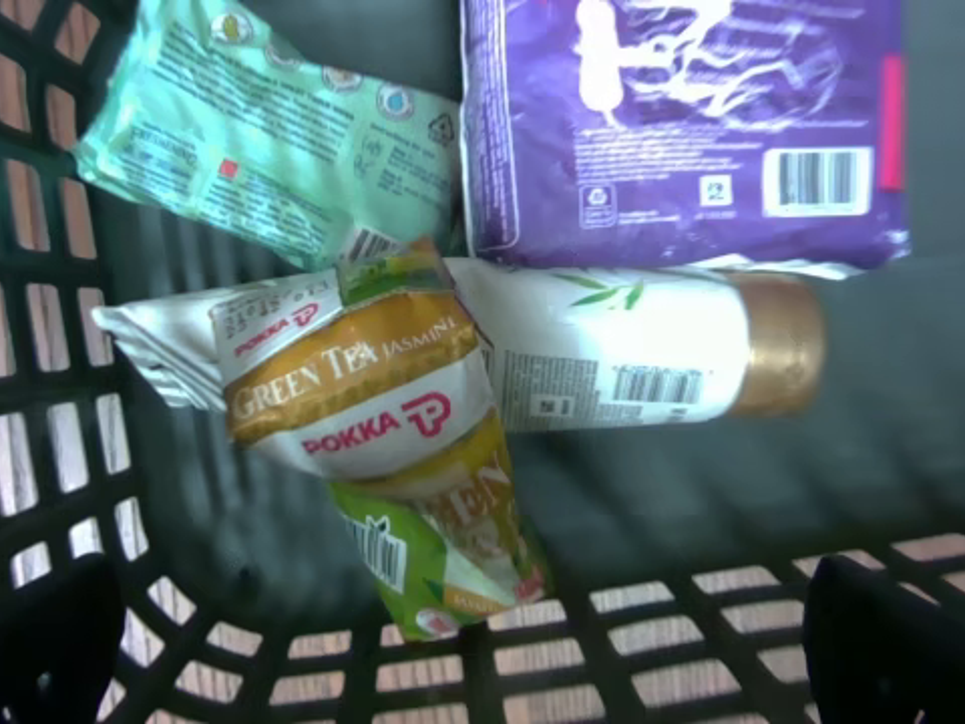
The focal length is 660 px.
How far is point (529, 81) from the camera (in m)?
0.177
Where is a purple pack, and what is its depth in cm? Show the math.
Location: (684, 131)
Opposite edges: (465, 137), (903, 137)
Size in pixels = 903 - 465 = 438 px
Actual size: about 12.8 cm
Distance from the camera = focal length * actual size / size in pixels = 660 * 12.8 / 438 = 19.3 cm
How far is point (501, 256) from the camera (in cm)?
19.2
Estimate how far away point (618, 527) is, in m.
0.243
